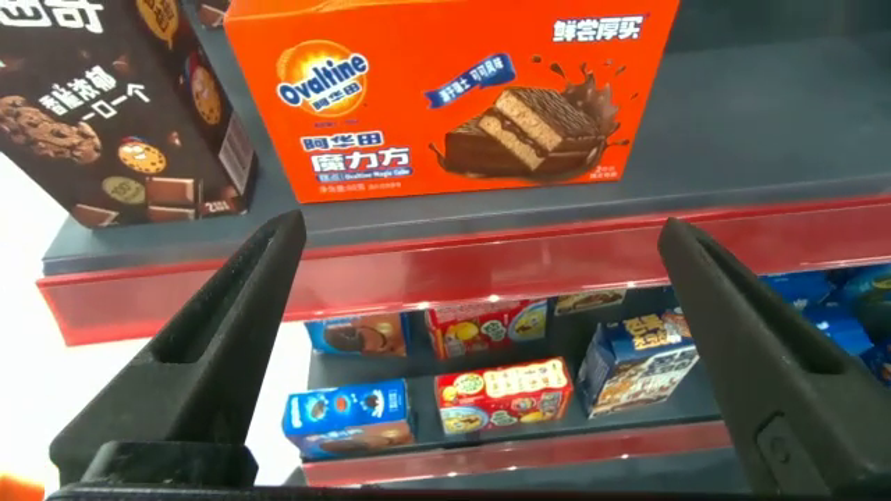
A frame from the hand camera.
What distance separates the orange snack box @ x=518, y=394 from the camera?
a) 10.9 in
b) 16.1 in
b) 16.1 in
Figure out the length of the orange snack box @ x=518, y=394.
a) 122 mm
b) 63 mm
a) 122 mm
